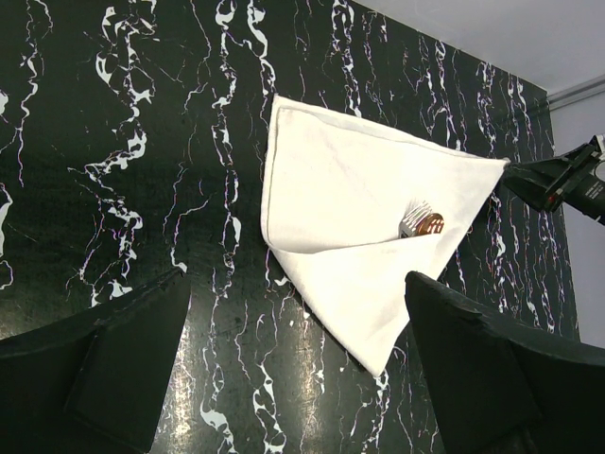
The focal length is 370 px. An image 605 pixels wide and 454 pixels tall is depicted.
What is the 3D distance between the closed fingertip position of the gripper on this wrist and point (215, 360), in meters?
0.254

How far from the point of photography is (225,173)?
39.3cm

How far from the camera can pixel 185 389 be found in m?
0.345

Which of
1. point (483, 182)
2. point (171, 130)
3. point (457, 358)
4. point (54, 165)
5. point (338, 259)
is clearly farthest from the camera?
point (483, 182)

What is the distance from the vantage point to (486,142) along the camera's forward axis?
668mm

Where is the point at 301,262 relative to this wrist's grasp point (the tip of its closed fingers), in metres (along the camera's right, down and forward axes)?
(-0.001, 0.016, 0.261)

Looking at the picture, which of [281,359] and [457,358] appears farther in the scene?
[281,359]

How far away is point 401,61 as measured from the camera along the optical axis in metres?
0.570

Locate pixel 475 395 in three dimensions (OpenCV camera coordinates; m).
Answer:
(0.042, 0.041, 0.090)

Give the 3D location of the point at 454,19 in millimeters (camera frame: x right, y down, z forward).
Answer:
(241, -338, 584)

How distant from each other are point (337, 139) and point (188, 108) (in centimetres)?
18.9

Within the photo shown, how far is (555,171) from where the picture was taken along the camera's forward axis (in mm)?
596

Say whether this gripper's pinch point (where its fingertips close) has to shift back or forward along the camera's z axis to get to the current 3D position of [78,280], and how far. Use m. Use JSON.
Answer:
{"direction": "forward", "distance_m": 0.161}

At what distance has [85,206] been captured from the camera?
0.320m

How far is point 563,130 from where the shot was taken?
0.851m

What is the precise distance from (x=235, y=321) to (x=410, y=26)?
1.751 feet

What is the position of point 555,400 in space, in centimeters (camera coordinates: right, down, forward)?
(4.3, 2.9, 6.2)

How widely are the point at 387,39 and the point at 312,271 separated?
0.385 metres

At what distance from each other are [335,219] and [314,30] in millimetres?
253

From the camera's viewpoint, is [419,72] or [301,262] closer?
[301,262]

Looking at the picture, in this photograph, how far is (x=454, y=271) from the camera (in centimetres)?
57.4

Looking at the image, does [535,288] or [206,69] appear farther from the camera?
[535,288]

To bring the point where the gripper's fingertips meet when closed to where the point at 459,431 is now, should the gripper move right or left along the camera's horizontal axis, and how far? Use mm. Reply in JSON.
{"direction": "right", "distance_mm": 44}

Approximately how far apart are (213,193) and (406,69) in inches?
15.14

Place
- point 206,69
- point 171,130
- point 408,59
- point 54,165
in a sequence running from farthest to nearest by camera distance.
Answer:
point 408,59 → point 206,69 → point 171,130 → point 54,165

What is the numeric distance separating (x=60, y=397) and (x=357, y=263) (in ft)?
1.360

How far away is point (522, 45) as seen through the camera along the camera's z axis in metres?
0.662
